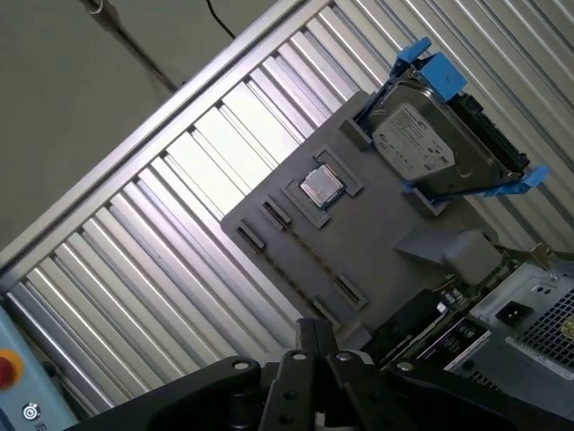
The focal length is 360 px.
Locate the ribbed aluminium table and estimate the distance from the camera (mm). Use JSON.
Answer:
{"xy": [133, 234], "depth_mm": 378}

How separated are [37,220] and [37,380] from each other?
0.520 feet

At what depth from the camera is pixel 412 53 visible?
215 mm

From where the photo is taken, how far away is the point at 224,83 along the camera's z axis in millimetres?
376

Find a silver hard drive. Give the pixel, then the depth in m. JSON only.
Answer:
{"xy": [423, 148], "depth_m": 0.281}

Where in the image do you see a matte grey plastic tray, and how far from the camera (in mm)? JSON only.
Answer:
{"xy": [378, 225], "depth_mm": 370}

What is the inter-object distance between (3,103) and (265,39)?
1.173 metres

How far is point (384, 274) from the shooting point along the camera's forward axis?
1.215 ft

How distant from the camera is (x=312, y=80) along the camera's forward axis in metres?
0.377

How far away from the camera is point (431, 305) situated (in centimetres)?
30.6

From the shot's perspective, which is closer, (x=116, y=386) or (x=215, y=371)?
(x=215, y=371)

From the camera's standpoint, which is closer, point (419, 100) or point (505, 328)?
point (419, 100)

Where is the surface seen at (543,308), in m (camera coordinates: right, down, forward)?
(0.234, 0.084, 0.321)

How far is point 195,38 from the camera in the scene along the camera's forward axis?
43.68 inches

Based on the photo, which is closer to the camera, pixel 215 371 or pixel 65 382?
pixel 215 371

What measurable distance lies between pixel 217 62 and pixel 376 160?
0.195 meters

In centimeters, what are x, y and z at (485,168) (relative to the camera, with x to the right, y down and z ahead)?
(13.3, -3.1, 23.7)

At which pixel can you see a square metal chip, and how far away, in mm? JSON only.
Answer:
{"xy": [320, 185], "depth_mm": 358}

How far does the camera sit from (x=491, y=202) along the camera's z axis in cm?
37.9

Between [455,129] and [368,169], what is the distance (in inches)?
5.60

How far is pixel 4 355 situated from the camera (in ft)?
1.102
